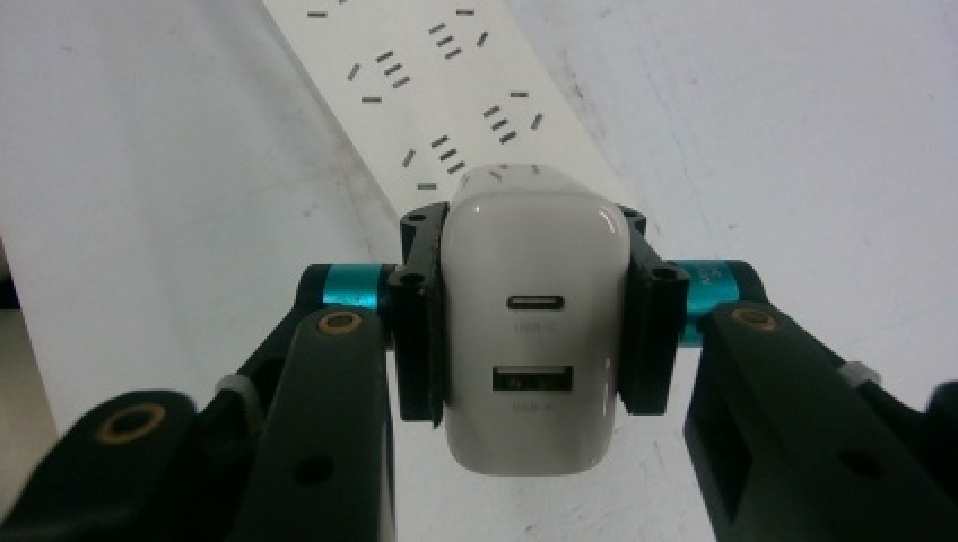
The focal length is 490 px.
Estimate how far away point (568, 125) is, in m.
0.207
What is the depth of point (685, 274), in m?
0.085
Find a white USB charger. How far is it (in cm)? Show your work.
Pixel: (529, 317)
Edge pixels: (448, 320), (620, 320)
Apparent size = 620 - 448 = 172 px
True size ≈ 3.2 cm
Distance = focal length · true size / apparent size = 490 · 3.2 / 172 = 9.1 cm
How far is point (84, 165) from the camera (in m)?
0.211
